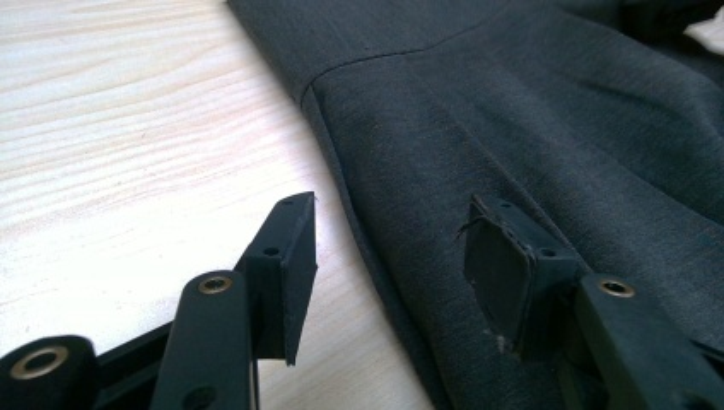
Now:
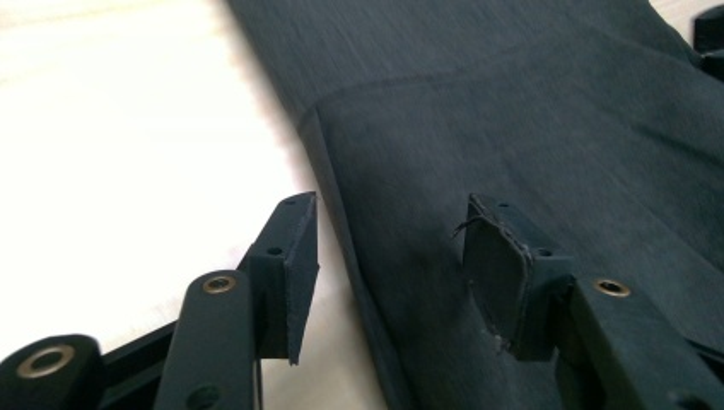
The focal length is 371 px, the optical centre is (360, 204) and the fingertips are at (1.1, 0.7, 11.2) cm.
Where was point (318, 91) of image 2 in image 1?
[311, 71]
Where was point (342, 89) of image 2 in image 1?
[331, 69]
